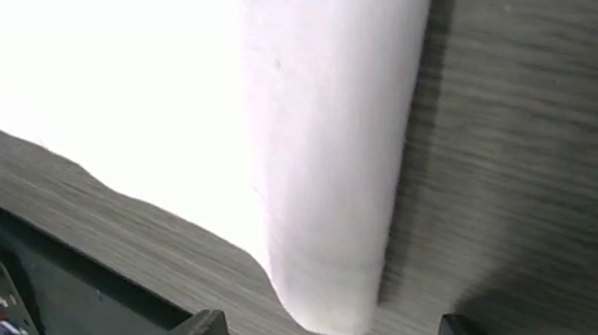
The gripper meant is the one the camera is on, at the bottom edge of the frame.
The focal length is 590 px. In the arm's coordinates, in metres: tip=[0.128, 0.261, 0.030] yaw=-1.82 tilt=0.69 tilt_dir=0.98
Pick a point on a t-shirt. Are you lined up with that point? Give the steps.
T-shirt: pixel (325, 281)
Where the gripper would land if it went straight down: (366, 296)
Gap right in the picture ~ -0.011 m
Gap up in the picture ~ 0.001 m
Picture right, in the arm's axes = (cos(yaw), sin(yaw)) = (cos(-1.82), sin(-1.82)) = (-0.247, -0.969)
Picture up, in the arm's axes = (-sin(yaw), cos(yaw)) = (0.969, -0.247)
Move = gap right * picture right + gap up * picture up = -0.011 * (-0.247, -0.969) + 0.001 * (0.969, -0.247) = (0.004, 0.010) m
Goal = tip + move = (0.128, 0.261) + (0.004, 0.010) = (0.132, 0.271) m
Length of the move = sqrt(0.004**2 + 0.010**2) = 0.011 m
Lined up (within 0.02 m)? 0.011 < 0.02, so yes
